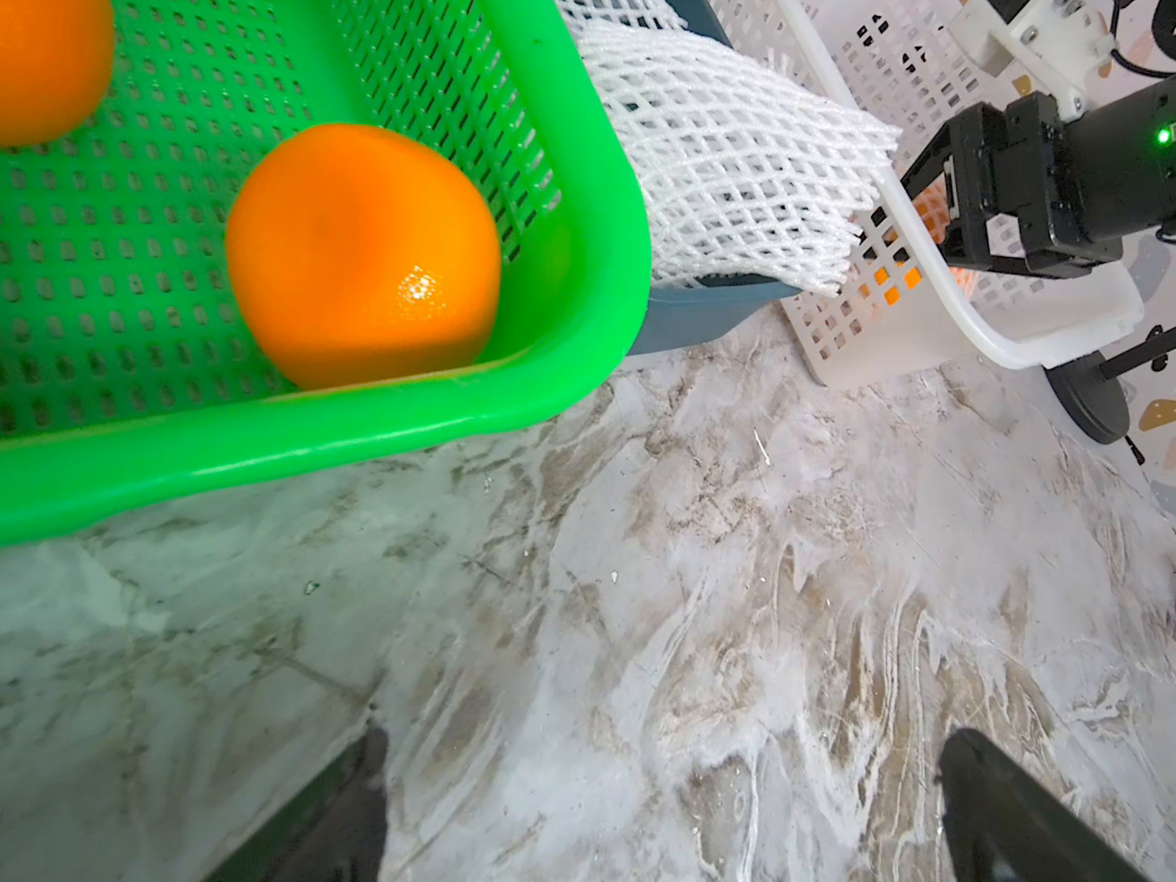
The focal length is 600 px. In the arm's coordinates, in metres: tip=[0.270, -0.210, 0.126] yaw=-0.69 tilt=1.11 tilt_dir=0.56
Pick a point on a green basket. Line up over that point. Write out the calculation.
Green basket: pixel (376, 10)
Where the gripper would land: (459, 788)
Error right in the picture ≈ -0.084 m
Error up in the picture ≈ 0.232 m
Picture right, in the arm's axes = (cos(yaw), sin(yaw)) = (cos(-0.69), sin(-0.69)) = (0.771, -0.637)
Picture up, in the arm's axes = (-sin(yaw), cos(yaw)) = (0.637, 0.771)
Move = error right × picture right + error up × picture up = -0.084 × (0.771, -0.637) + 0.232 × (0.637, 0.771) = (0.083, 0.232) m
Goal = tip + move = (0.270, -0.210) + (0.083, 0.232) = (0.353, 0.022) m
Distance to move = √(0.083² + 0.232²) = 0.246 m
Lined up to begin with (within 0.02 m)? 0.246 ≥ 0.02, so no
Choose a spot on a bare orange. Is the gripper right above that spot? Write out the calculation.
Bare orange: pixel (359, 237)
Where the gripper would land: (459, 788)
Error right in the picture ≈ -0.065 m
Error up in the picture ≈ 0.110 m
Picture right, in the arm's axes = (cos(yaw), sin(yaw)) = (cos(-0.69), sin(-0.69)) = (0.771, -0.637)
Picture up, in the arm's axes = (-sin(yaw), cos(yaw)) = (0.637, 0.771)
Move = error right × picture right + error up × picture up = -0.065 × (0.771, -0.637) + 0.110 × (0.637, 0.771) = (0.020, 0.126) m
Goal = tip + move = (0.270, -0.210) + (0.020, 0.126) = (0.290, -0.084) m
Distance to move = √(0.020² + 0.126²) = 0.128 m
Lined up (within 0.02 m)? 0.128 ≥ 0.02, so no
